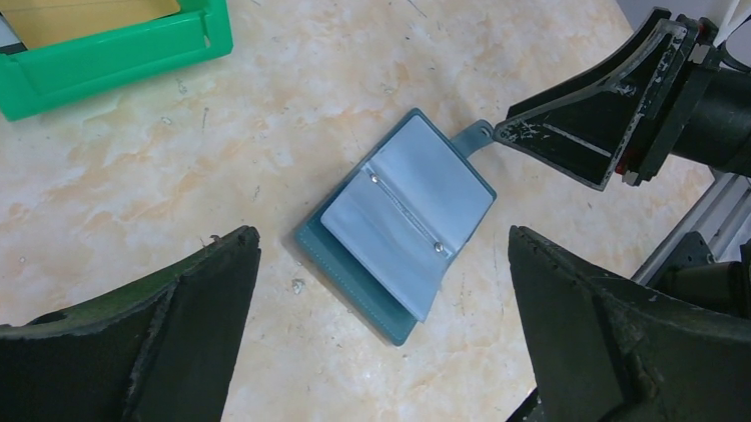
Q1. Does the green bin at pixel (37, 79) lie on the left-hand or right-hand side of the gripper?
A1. left

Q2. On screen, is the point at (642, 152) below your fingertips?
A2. no

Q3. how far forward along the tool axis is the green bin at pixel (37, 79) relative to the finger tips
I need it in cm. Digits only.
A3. 8.5

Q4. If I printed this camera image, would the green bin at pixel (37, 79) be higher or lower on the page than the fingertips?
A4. higher

